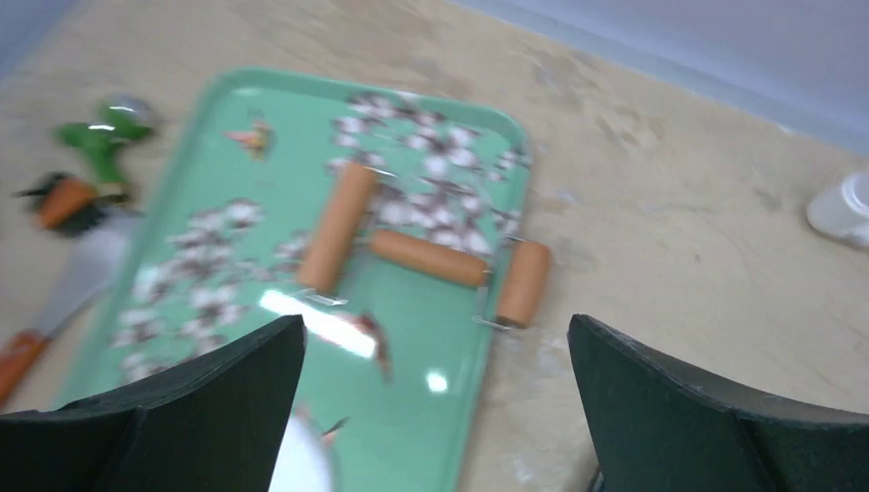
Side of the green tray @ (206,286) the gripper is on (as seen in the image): right
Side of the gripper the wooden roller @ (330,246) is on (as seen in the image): left
